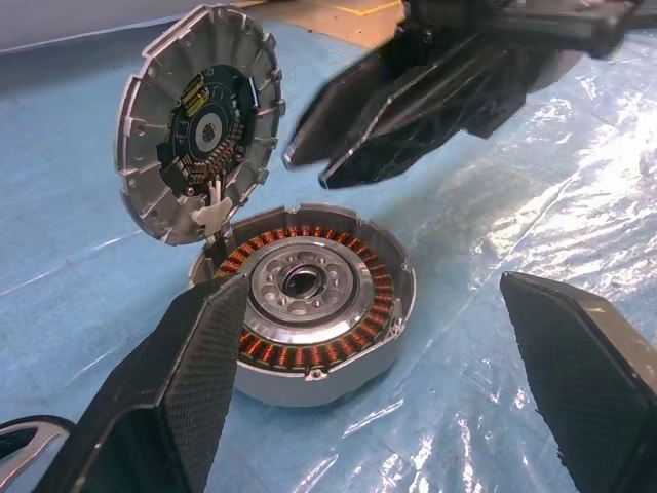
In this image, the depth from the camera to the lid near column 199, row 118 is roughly 14.1 centimetres.
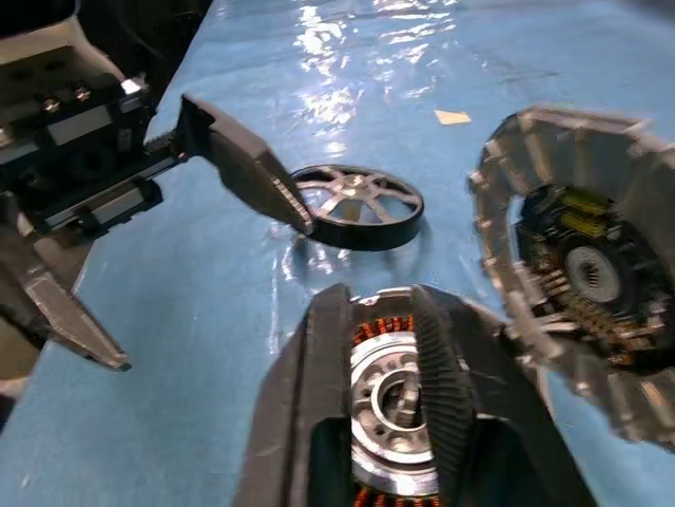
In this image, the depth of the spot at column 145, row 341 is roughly 23.2 centimetres.
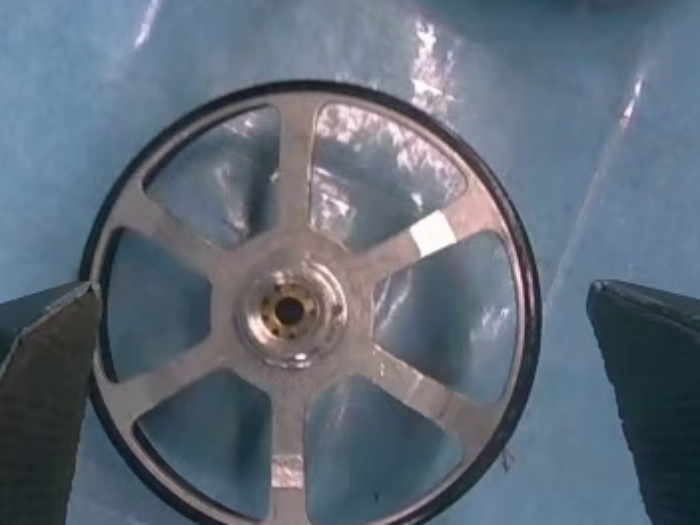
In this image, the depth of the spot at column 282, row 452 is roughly 13.3 centimetres.
